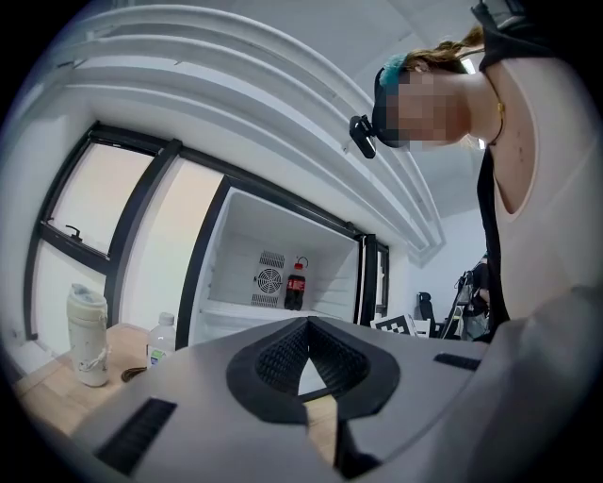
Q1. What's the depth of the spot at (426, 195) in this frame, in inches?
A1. About 42.9 inches from the camera.

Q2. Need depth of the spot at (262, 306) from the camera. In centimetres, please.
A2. Around 42.2 centimetres.

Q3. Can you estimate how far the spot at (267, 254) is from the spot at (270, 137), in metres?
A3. Straight line: 0.793 metres.

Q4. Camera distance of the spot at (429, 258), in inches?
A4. Its depth is about 80.1 inches.

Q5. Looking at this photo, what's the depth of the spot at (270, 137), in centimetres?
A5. The spot at (270, 137) sits about 78.3 centimetres away.

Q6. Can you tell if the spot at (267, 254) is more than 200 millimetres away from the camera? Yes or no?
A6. yes

